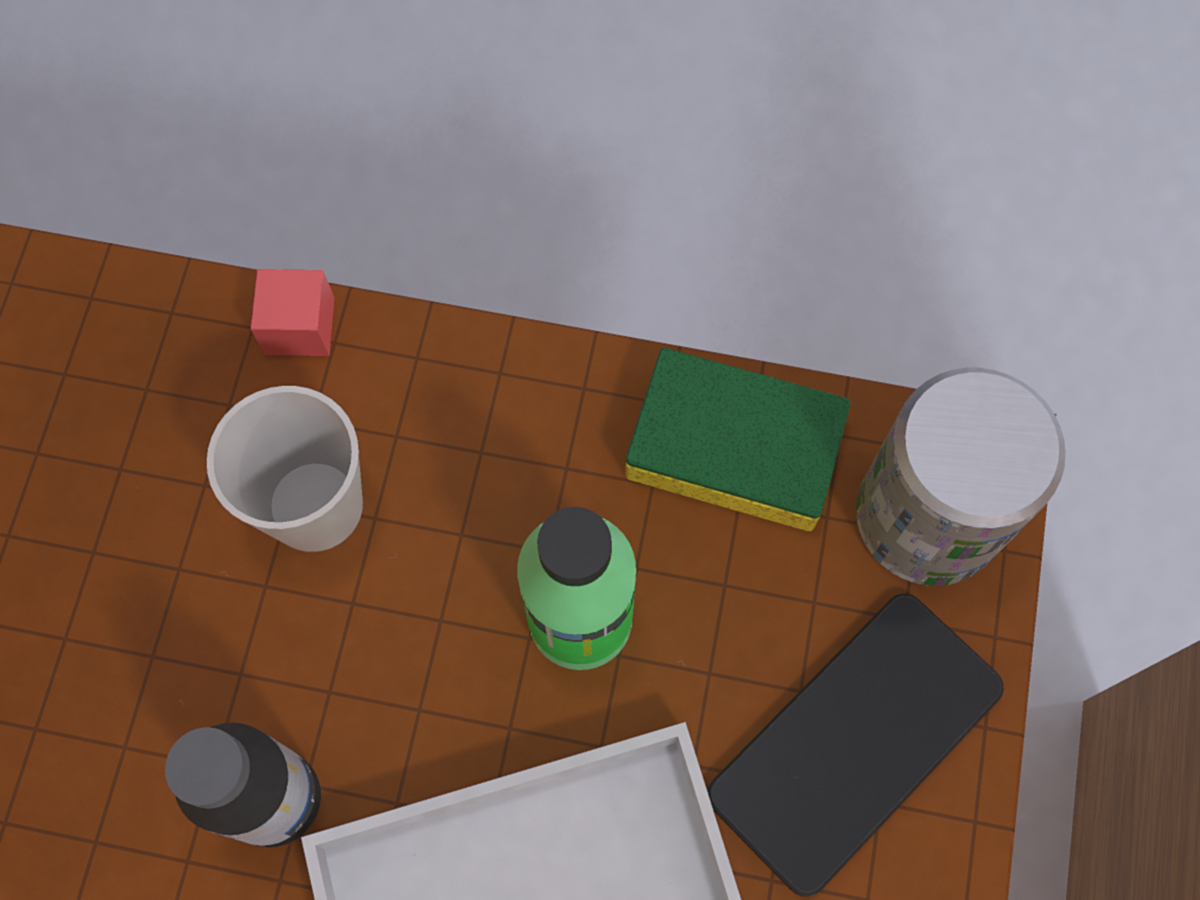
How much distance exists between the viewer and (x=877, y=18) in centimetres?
163.9

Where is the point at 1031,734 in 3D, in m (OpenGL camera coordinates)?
(0.414, -0.273, -1.368)

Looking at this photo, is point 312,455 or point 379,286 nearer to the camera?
point 312,455

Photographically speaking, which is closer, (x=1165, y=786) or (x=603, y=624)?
(x=603, y=624)

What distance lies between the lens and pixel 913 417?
620mm

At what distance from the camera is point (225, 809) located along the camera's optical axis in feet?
1.877

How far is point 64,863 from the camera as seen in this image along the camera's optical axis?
2.183ft

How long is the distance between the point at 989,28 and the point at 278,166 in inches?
32.32

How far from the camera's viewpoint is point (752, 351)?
150.2cm

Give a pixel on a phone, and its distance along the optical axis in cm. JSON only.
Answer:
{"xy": [854, 744], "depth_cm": 67.4}

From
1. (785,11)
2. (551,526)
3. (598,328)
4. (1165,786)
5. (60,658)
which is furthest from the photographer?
(785,11)

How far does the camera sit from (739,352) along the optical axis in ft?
4.926

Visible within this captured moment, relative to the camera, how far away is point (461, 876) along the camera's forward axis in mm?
660

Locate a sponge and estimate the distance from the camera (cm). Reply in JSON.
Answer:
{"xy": [737, 439], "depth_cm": 70.3}

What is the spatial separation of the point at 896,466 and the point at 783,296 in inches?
36.26

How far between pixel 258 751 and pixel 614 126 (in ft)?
3.706

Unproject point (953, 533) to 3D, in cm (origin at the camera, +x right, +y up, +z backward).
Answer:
(15.4, -3.6, -62.1)

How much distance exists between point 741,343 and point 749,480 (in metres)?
0.822

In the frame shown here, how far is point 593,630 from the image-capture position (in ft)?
2.014
